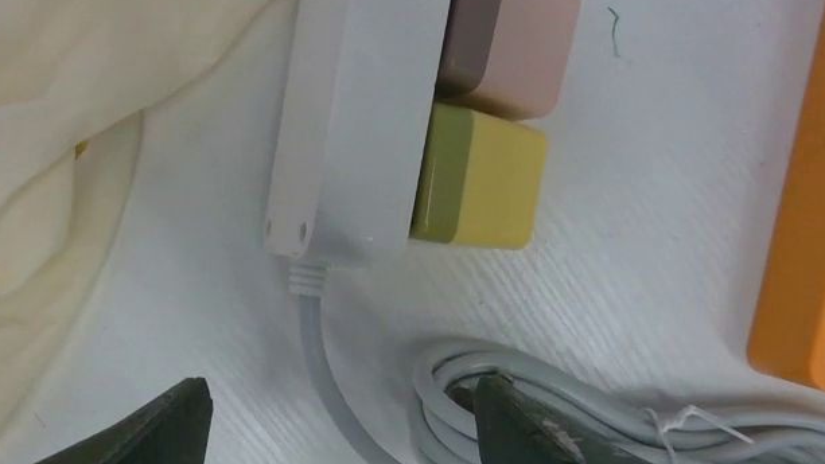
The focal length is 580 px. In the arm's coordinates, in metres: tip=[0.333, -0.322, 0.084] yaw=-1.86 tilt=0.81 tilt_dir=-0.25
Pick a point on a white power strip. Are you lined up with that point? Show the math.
White power strip: pixel (349, 125)
Going straight down, the gripper lands at: (351, 351)
Gap right in the picture ≈ 0.002 m
Gap up in the picture ≈ 0.070 m
Picture right, in the arm's axes = (cos(yaw), sin(yaw)) = (cos(-1.86), sin(-1.86)) = (-0.285, -0.958)
Picture up, in the arm's axes = (-sin(yaw), cos(yaw)) = (0.958, -0.285)
Move = gap right × picture right + gap up × picture up = 0.002 × (-0.285, -0.958) + 0.070 × (0.958, -0.285) = (0.066, -0.022) m
Goal = tip + move = (0.333, -0.322) + (0.066, -0.022) = (0.399, -0.344) m
Length of the move = √(0.066² + (-0.022)²) = 0.070 m
Lined up (within 0.02 m)? 0.070 ≥ 0.02, so no
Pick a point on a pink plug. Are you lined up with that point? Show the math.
Pink plug: pixel (512, 51)
Going straight down, the gripper lands at: (351, 351)
Gap right in the picture ≈ 0.051 m
Gap up in the picture ≈ 0.095 m
Picture right, in the arm's axes = (cos(yaw), sin(yaw)) = (cos(-1.86), sin(-1.86)) = (-0.285, -0.958)
Picture up, in the arm's axes = (-sin(yaw), cos(yaw)) = (0.958, -0.285)
Move = gap right × picture right + gap up × picture up = 0.051 × (-0.285, -0.958) + 0.095 × (0.958, -0.285) = (0.076, -0.076) m
Goal = tip + move = (0.333, -0.322) + (0.076, -0.076) = (0.409, -0.398) m
Length of the move = √(0.076² + (-0.076)²) = 0.107 m
Lined up (within 0.02 m)? 0.107 ≥ 0.02, so no
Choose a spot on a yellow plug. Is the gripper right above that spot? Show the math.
Yellow plug: pixel (479, 179)
Going straight down, the gripper lands at: (351, 351)
Gap right in the picture ≈ 0.041 m
Gap up in the picture ≈ 0.058 m
Picture right, in the arm's axes = (cos(yaw), sin(yaw)) = (cos(-1.86), sin(-1.86)) = (-0.285, -0.958)
Picture up, in the arm's axes = (-sin(yaw), cos(yaw)) = (0.958, -0.285)
Move = gap right × picture right + gap up × picture up = 0.041 × (-0.285, -0.958) + 0.058 × (0.958, -0.285) = (0.044, -0.056) m
Goal = tip + move = (0.333, -0.322) + (0.044, -0.056) = (0.377, -0.378) m
Length of the move = √(0.044² + (-0.056)²) = 0.071 m
Lined up (within 0.02 m)? 0.071 ≥ 0.02, so no
